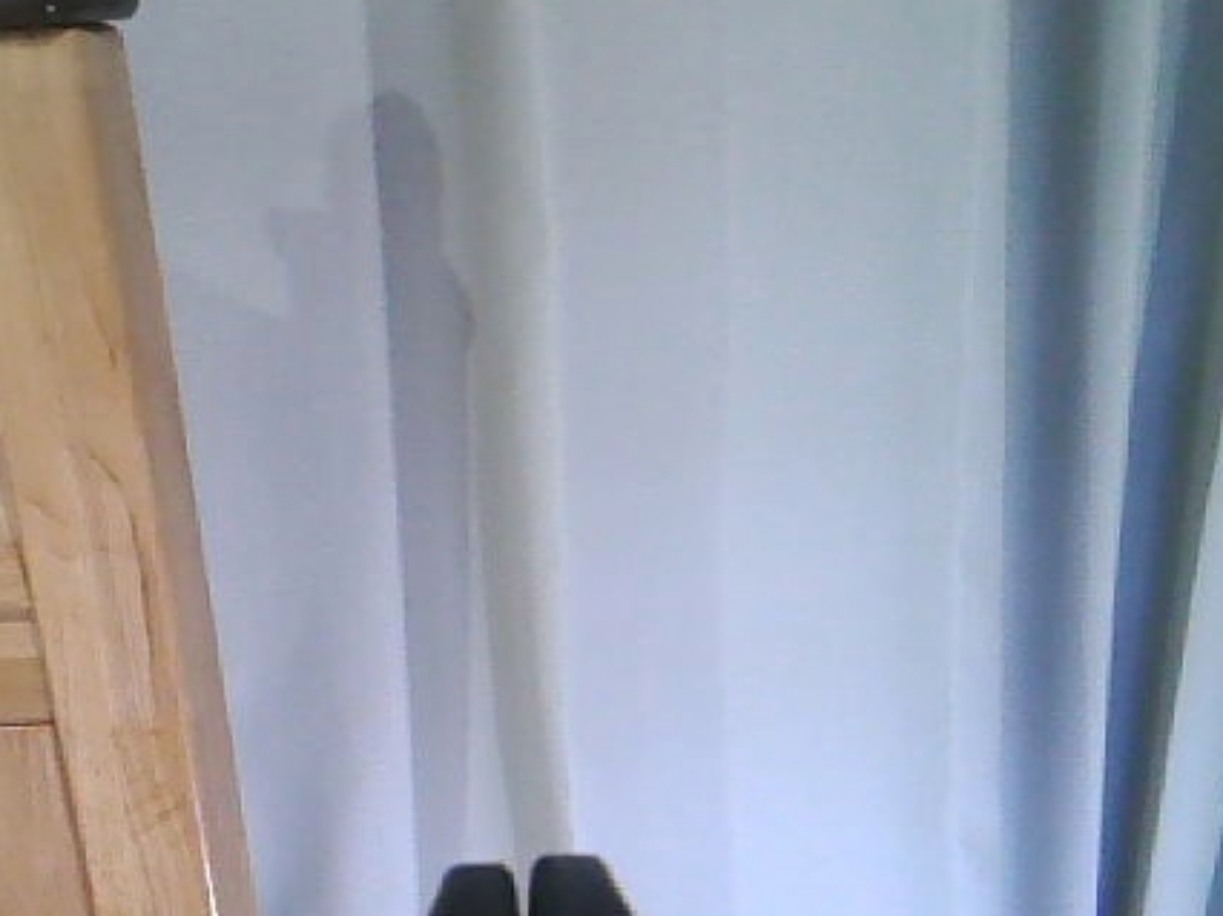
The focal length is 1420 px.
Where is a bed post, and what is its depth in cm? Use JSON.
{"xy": [33, 104], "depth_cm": 52.1}
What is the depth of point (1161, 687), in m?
0.824
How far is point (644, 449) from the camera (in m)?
0.774
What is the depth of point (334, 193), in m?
0.671
